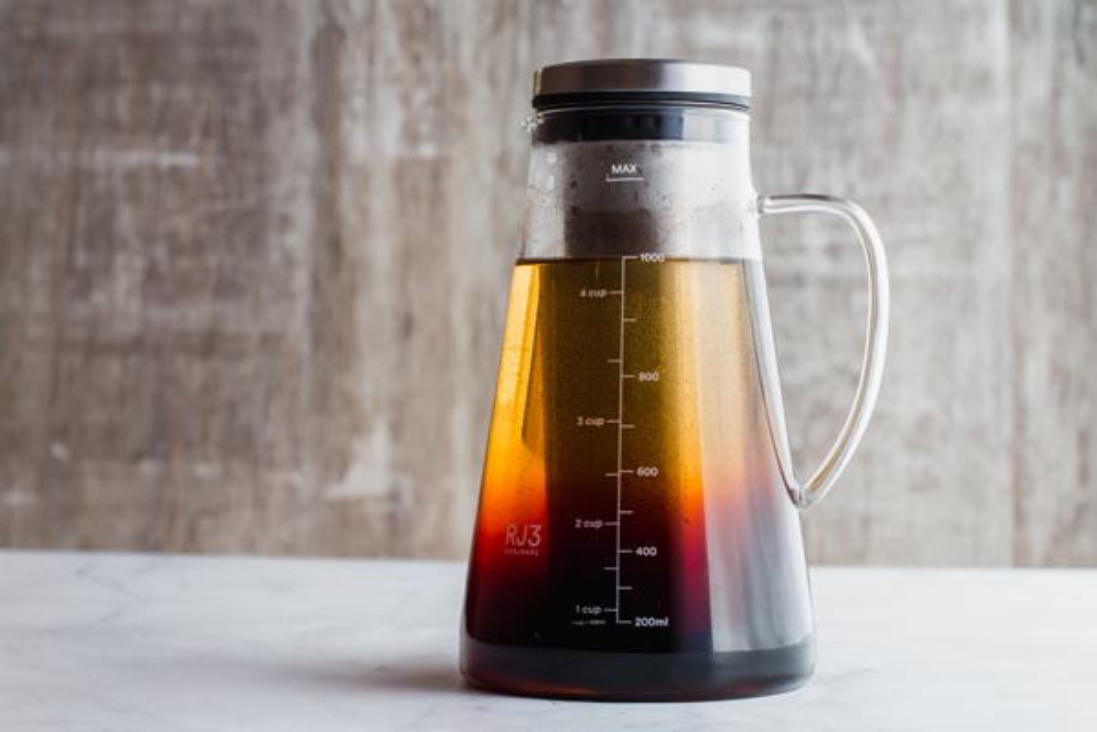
1. How much distance lies between the point at 534,593 and the carafe neck at 640,183, point to point?
14.0 cm
2. Is the gap between the camera and the carafe neck smaller than 100 cm? Reply YES or NO.
YES
3. Depth estimate for the cold brew coffee pitcher, please.
81.8 cm
4. Estimate the true distance between the glass base at 637,672 and the glass handle at 873,337.
14.5 cm
5. Work out how far the point at 622,141 is from the cold brew coffee pitcher at 648,407.
8.9 cm
